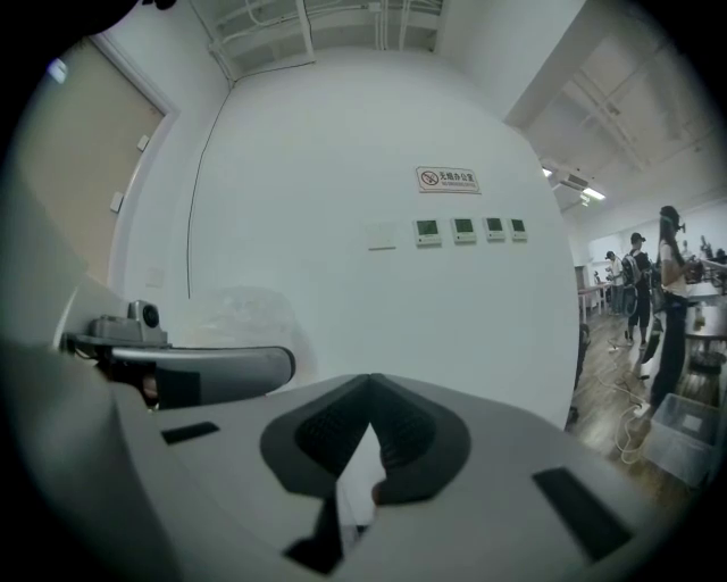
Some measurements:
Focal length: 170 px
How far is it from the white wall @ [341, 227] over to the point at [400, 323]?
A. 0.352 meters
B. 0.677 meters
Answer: A
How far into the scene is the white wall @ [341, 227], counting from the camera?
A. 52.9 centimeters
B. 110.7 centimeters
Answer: A
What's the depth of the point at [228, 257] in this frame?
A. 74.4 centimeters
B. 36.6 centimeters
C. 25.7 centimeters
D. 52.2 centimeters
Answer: D
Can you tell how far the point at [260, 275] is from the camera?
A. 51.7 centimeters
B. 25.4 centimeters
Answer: A
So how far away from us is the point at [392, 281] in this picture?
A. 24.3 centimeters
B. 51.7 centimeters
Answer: B
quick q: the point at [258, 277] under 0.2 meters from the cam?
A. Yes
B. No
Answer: B
